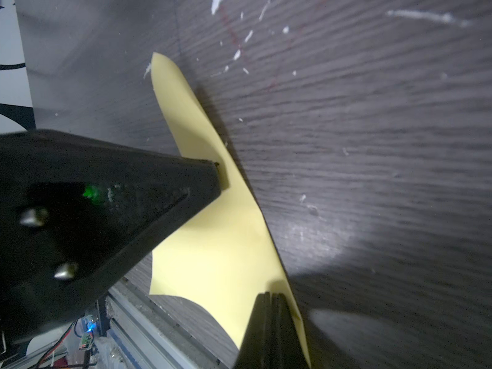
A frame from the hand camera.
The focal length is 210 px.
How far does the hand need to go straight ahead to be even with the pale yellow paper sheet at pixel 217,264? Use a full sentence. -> The pale yellow paper sheet at pixel 217,264 lies ahead of the gripper tips, along the gripper axis, by 23 mm.
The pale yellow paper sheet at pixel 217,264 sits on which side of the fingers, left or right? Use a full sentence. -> In this image, the pale yellow paper sheet at pixel 217,264 sits on the gripper's left.
